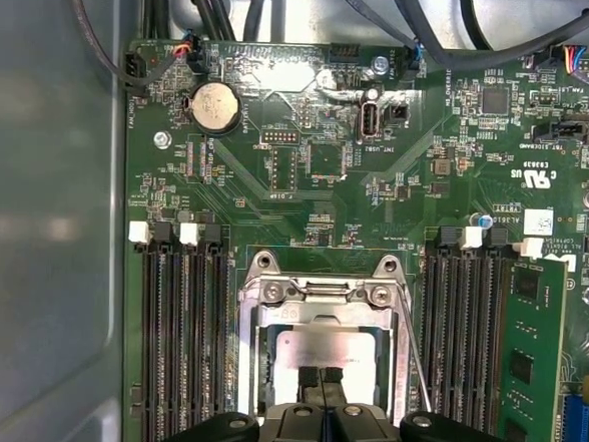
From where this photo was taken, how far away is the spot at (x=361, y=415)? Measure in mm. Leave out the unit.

110

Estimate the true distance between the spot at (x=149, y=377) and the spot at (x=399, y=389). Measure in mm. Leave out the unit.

112

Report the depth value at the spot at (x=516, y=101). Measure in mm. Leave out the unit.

175

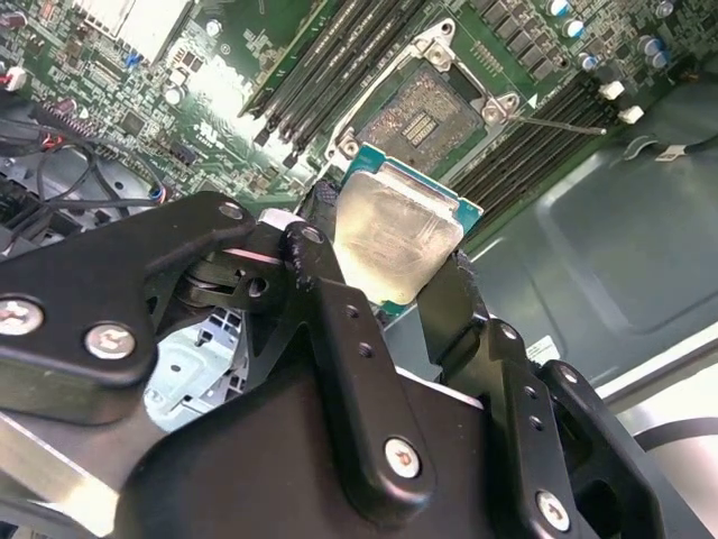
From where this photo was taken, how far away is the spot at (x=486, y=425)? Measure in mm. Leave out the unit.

88

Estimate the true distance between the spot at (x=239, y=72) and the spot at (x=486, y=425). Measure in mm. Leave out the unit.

233

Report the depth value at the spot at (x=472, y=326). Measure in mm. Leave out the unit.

124

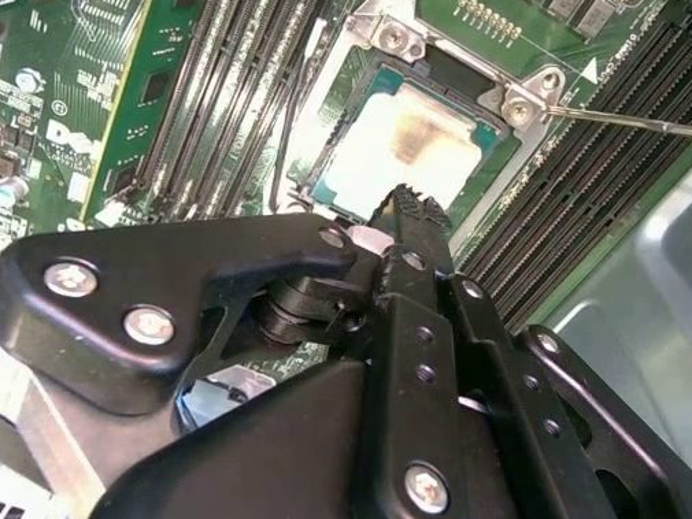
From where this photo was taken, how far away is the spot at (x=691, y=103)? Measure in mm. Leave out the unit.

169

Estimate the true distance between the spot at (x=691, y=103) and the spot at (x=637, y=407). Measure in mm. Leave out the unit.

99

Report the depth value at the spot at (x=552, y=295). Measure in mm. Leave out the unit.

216

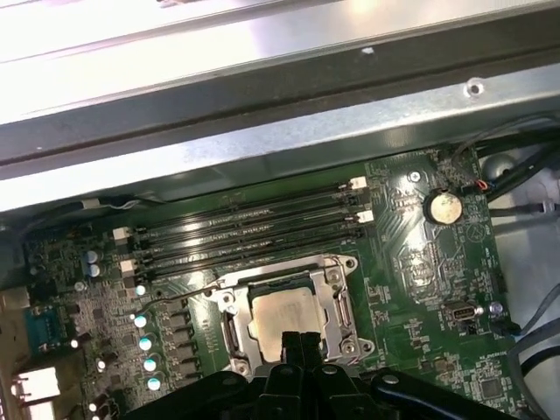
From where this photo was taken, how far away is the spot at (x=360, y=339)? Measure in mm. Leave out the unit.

224

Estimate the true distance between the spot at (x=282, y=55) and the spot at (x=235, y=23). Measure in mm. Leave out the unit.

41

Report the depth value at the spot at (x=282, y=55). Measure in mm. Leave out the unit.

251

